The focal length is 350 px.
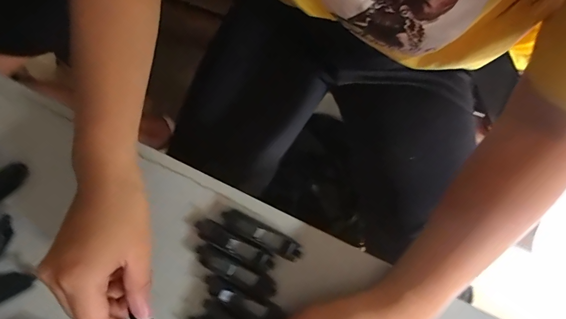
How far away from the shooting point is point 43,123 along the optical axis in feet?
1.104

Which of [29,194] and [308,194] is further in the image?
[308,194]

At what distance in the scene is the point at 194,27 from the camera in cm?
66.6

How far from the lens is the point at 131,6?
0.306 metres

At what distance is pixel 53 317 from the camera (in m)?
0.295

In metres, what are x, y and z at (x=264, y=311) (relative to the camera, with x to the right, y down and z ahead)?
(-0.015, 0.128, 0.291)

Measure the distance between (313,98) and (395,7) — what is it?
22.1 cm

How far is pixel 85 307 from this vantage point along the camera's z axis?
22.2 cm

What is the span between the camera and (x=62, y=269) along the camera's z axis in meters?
0.216

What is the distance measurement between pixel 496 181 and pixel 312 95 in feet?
0.918

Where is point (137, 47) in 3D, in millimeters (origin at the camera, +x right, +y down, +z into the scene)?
(-126, -98, 301)

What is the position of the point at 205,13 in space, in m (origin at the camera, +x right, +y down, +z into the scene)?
(-0.149, -0.282, 0.670)

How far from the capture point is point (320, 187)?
0.611m

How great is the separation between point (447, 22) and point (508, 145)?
108 millimetres

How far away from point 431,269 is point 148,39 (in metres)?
0.301

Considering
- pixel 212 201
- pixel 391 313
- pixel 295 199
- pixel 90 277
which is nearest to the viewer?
pixel 90 277

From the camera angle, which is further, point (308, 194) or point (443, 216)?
point (308, 194)

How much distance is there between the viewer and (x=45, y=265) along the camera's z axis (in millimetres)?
222

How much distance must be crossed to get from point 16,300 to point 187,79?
0.470 m

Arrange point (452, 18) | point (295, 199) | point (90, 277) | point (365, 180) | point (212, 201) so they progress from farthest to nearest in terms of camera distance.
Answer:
1. point (295, 199)
2. point (365, 180)
3. point (212, 201)
4. point (452, 18)
5. point (90, 277)

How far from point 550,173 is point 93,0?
37.8 centimetres

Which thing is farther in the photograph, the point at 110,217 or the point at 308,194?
the point at 308,194

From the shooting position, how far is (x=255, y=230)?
29.5 centimetres
